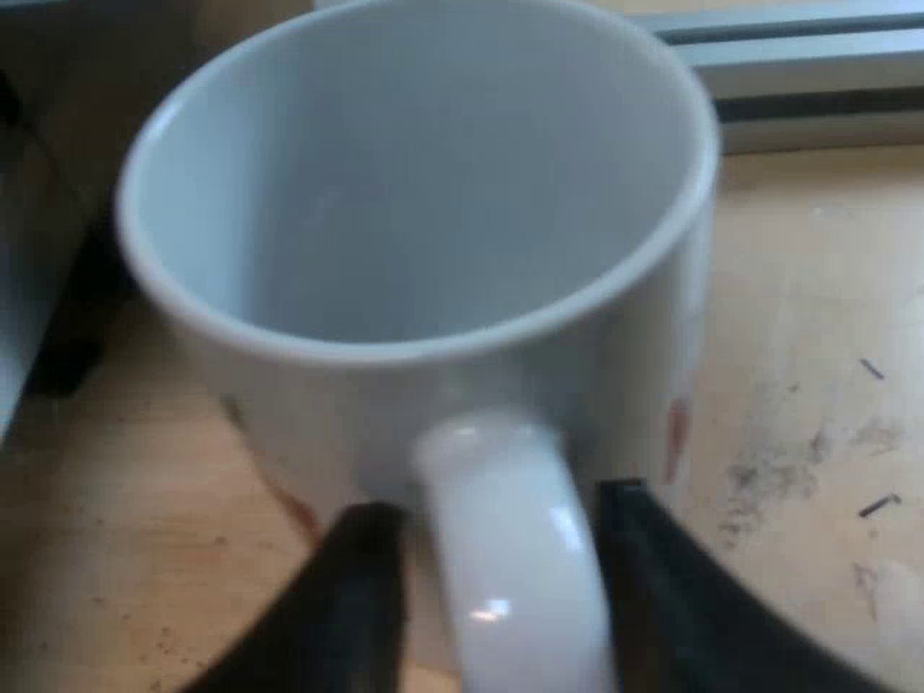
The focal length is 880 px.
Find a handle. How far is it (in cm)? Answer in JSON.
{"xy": [508, 556], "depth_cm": 9.4}
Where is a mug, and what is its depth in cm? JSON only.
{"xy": [419, 217], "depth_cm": 17.2}
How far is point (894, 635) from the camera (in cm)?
16.7
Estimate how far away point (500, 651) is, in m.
0.09
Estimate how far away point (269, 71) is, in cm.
14.4
